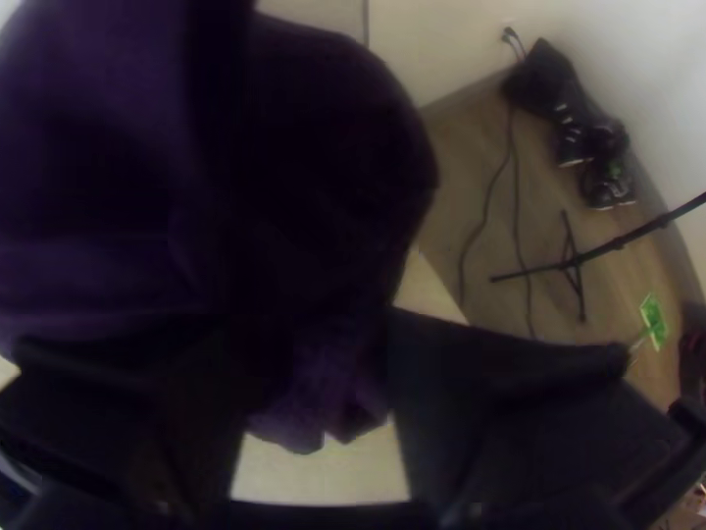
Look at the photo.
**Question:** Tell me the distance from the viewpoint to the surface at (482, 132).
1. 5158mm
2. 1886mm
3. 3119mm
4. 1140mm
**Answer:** 4

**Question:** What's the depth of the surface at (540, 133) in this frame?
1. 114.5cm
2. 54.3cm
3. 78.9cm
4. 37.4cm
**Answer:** 1

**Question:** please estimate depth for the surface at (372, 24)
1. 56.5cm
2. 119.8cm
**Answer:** 1

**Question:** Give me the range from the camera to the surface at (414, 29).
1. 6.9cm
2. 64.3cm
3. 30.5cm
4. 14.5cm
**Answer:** 2

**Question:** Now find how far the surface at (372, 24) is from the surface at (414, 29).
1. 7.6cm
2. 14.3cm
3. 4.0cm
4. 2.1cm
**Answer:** 2

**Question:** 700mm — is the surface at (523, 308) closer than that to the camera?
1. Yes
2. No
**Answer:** 2

